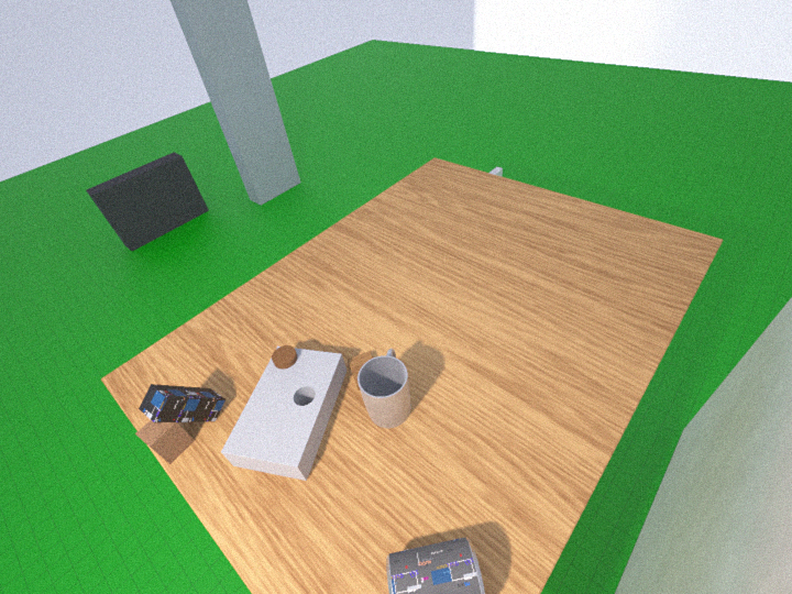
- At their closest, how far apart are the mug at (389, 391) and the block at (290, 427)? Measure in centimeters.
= 6.2
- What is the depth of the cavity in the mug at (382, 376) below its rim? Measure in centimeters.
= 9.5
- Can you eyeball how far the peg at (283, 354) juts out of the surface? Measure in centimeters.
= 1.3
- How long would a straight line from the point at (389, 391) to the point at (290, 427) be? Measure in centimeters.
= 18.4
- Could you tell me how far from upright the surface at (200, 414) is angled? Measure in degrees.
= 0
